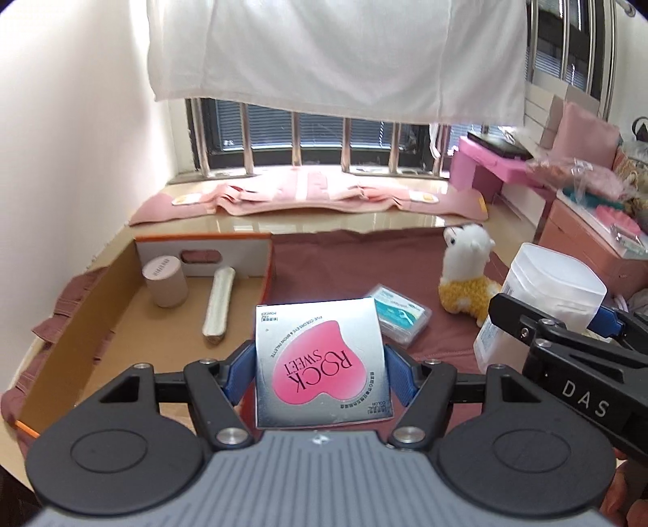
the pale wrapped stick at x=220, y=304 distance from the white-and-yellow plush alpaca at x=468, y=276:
0.313 meters
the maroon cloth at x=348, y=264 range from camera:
0.460 meters
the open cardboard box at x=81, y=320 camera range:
0.277 meters
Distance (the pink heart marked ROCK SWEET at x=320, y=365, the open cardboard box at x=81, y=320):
0.322 meters
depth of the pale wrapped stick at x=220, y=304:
0.370 meters
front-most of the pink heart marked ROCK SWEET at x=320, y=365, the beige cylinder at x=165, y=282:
the pink heart marked ROCK SWEET
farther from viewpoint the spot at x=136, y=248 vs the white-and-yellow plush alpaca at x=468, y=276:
the spot at x=136, y=248
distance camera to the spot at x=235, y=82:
0.575 meters
